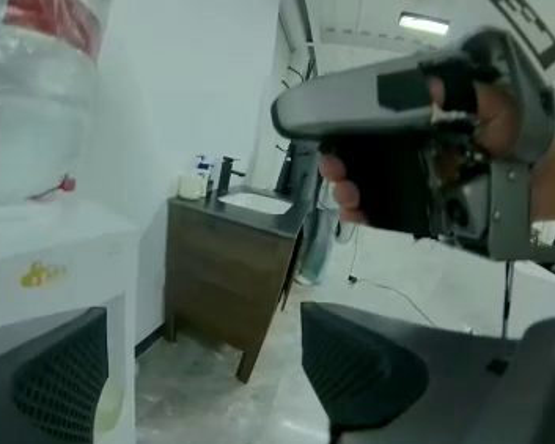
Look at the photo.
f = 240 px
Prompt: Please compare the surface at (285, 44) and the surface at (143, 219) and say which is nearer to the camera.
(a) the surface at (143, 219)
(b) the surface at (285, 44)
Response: (a) the surface at (143, 219)

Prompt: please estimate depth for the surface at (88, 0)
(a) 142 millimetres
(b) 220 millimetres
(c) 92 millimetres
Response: (a) 142 millimetres

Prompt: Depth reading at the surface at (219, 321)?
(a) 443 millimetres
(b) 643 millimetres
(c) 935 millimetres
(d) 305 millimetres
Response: (c) 935 millimetres

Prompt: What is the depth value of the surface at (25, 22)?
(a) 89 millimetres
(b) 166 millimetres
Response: (a) 89 millimetres

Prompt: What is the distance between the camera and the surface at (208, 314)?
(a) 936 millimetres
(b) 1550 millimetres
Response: (a) 936 millimetres

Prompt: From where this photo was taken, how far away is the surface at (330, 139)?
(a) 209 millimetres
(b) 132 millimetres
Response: (b) 132 millimetres

